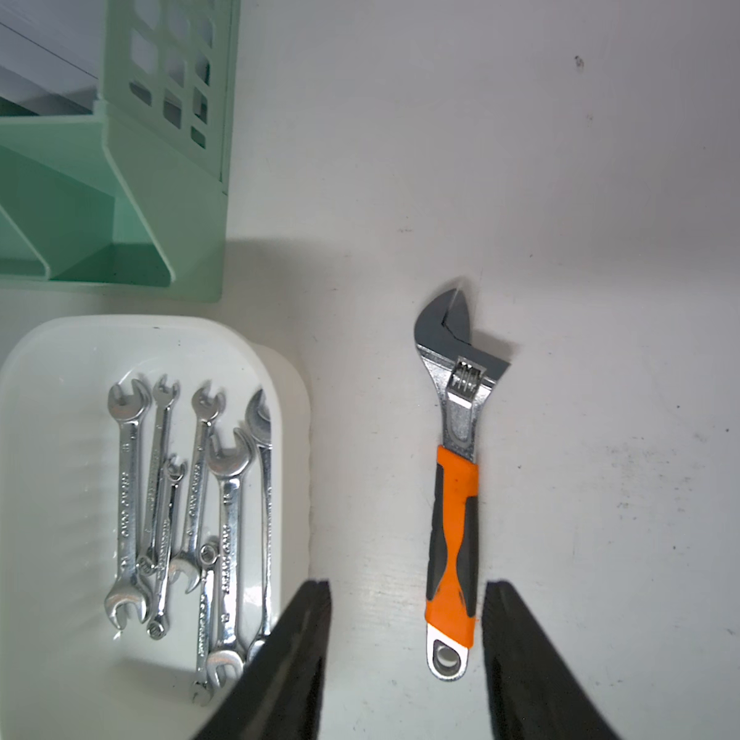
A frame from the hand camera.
how far to strafe and how far to raise or lower to aim at the orange handle near (450, 615)
Roughly is fine. 29 millimeters to the right and 126 millimeters down in the gripper's own frame.
For alignment with the wrench near (129, 407), would you move the gripper left or right? The answer is left.
if the hand moves 70 millimeters straight ahead, does it still fall short of the wrench near (129, 407)
Answer yes or no. Yes.
Advance the TCP 40 millimeters along its approach direction: would it remain short of the orange handle near (450, 615)? Answer yes or no. Yes.
